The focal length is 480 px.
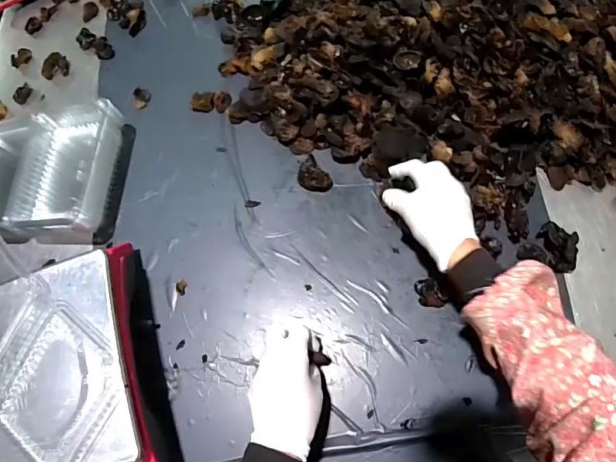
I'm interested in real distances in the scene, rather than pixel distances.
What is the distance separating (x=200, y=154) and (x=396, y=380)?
14.58 inches

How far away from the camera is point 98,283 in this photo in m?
0.451

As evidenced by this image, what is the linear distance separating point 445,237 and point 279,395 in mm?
216

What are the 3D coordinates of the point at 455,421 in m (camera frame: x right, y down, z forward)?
(0.162, 0.207, 0.473)

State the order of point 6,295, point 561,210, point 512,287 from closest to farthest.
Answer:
point 512,287 → point 6,295 → point 561,210

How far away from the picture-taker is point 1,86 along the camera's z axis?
0.670 metres

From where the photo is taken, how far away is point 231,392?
19.95 inches

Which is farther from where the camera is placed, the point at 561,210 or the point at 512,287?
the point at 561,210

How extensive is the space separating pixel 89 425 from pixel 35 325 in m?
0.122

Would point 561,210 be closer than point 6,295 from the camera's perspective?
No

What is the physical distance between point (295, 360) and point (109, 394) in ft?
0.621

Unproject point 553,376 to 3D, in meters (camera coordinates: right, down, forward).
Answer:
(0.198, 0.112, 0.332)

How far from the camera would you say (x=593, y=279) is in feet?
1.676

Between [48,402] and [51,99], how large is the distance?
0.472 meters

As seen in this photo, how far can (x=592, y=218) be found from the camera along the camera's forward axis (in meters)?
0.536

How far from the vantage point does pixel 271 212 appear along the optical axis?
569mm

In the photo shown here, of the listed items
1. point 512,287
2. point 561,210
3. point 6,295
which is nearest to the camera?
point 512,287

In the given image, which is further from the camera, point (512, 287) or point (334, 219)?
point (334, 219)

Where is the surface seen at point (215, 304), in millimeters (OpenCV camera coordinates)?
(-108, 83, 538)

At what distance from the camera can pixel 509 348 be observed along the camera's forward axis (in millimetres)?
369

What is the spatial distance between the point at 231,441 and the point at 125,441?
0.135 m

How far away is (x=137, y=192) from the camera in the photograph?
0.600m

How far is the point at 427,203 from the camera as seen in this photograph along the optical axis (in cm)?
45.6
